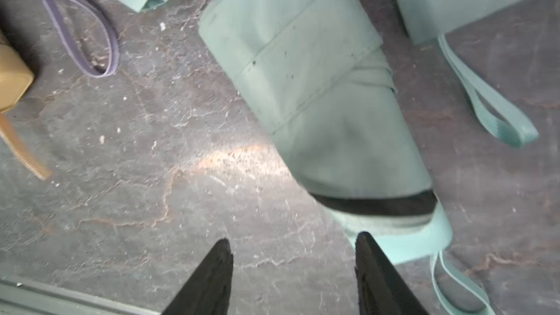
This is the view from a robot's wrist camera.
The left/right displacement of the pleated rolled umbrella near 323,83 relative to the tool tip is 14 millimetres right.
Going by the hand-eye camera, the hand must shift toward the pleated rolled umbrella near 323,83 up.
